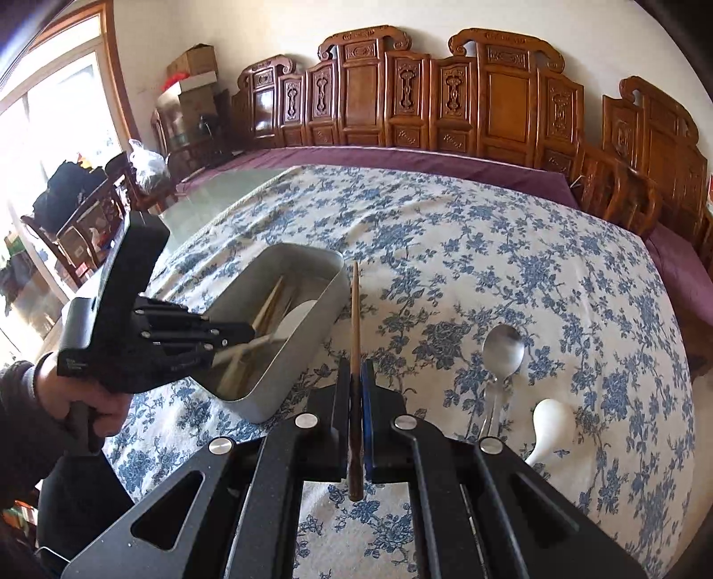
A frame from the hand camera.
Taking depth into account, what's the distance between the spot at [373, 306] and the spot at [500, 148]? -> I get 107.7 centimeters.
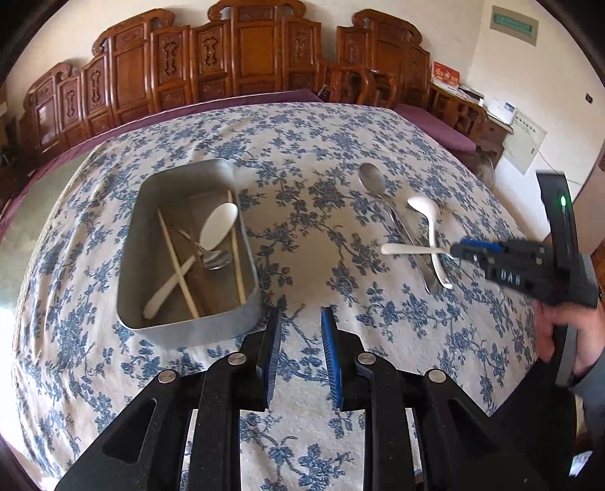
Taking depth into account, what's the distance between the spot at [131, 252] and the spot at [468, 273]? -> I get 39.8 centimeters.
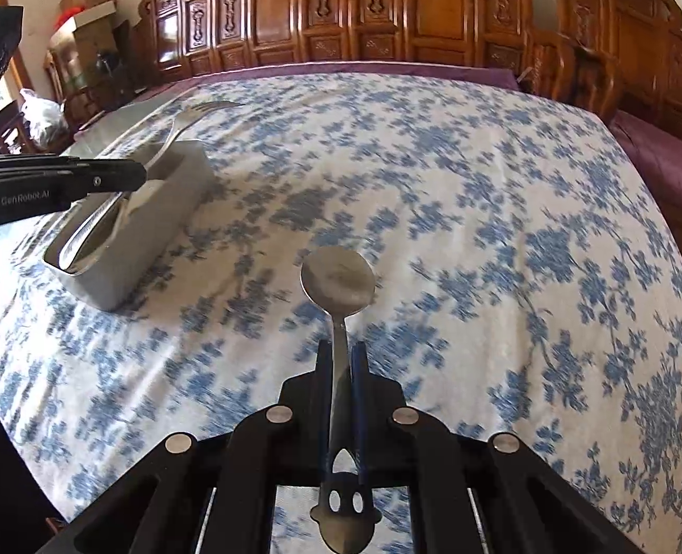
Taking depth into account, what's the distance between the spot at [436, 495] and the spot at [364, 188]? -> I get 29.0 centimeters.
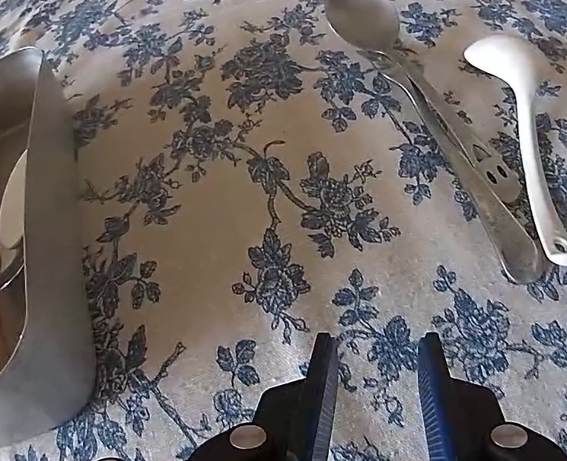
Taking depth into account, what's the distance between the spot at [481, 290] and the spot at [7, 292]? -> I get 23.0 centimeters.
